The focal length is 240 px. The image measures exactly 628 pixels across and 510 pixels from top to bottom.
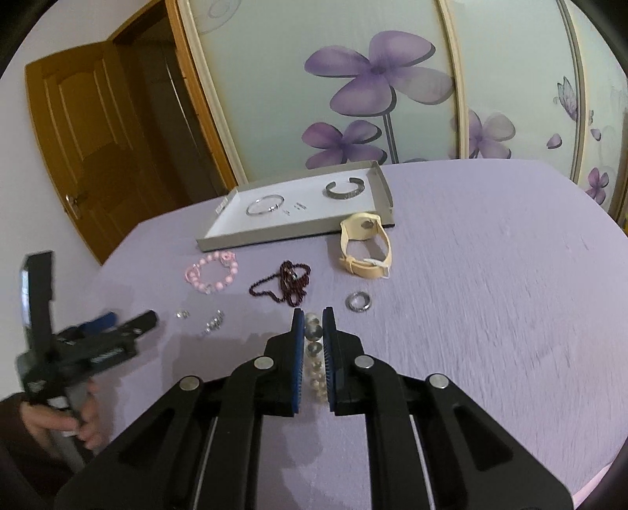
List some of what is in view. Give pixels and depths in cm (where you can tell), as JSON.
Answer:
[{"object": "pearl bracelet", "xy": [314, 334]}, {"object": "purple bench", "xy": [490, 314], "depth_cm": 17.2}]

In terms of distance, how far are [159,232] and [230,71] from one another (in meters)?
0.568

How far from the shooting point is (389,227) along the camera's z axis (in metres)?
0.304

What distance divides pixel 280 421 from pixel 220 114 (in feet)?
2.837

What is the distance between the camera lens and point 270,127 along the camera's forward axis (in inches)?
28.78

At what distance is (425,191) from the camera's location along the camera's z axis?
354 mm

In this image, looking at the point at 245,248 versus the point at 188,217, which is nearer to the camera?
the point at 245,248

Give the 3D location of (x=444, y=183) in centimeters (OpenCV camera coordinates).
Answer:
(22.7, -12.4, 36.2)

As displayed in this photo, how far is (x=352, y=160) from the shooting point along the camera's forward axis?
0.790 m

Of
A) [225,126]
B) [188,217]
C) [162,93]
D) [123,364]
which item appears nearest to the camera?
[123,364]

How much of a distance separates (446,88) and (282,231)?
0.747 meters

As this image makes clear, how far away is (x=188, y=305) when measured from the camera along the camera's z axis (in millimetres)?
278

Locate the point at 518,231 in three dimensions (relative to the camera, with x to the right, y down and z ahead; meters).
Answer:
(0.270, -0.030, 0.233)

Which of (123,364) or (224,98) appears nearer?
(123,364)

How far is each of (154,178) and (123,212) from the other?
0.427 metres

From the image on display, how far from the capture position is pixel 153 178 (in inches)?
57.63

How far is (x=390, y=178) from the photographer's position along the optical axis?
0.414 metres

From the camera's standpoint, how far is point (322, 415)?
0.496ft
